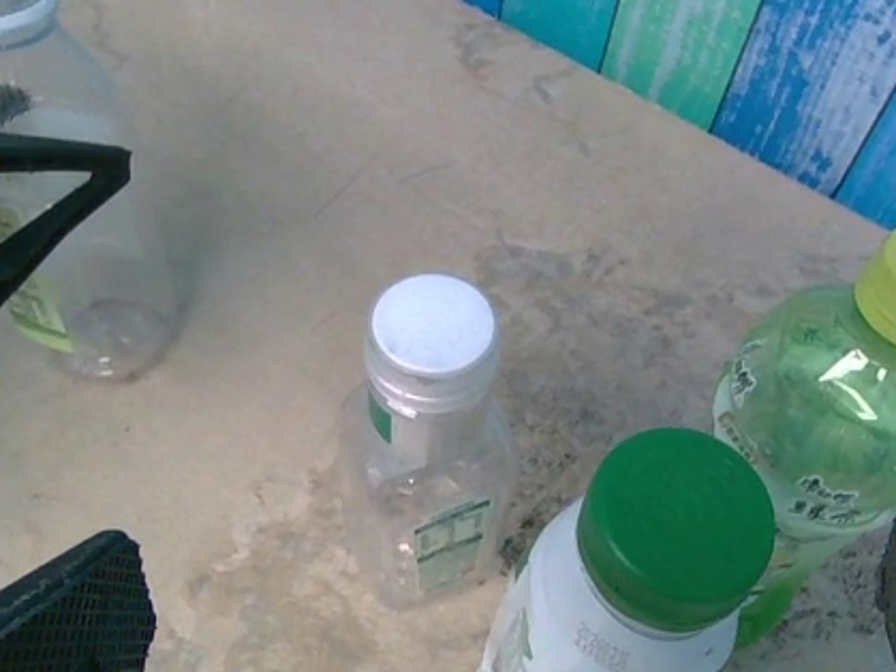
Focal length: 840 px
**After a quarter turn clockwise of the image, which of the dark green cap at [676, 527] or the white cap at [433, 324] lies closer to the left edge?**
the dark green cap

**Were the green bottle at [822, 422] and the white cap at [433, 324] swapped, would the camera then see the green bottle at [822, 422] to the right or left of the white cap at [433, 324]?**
left

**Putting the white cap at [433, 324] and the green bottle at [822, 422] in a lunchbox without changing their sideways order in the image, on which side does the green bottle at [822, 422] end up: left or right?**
right

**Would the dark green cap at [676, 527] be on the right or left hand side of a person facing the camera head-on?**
left

